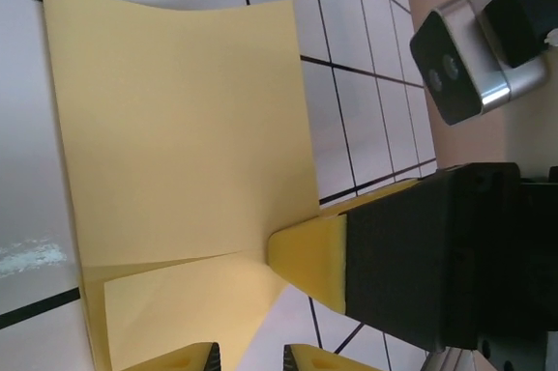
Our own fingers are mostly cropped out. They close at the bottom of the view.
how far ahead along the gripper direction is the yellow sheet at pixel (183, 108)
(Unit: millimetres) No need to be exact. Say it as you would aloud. ninety-seven millimetres
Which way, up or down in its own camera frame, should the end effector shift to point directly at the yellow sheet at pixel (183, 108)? up
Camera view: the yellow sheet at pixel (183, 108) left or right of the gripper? left
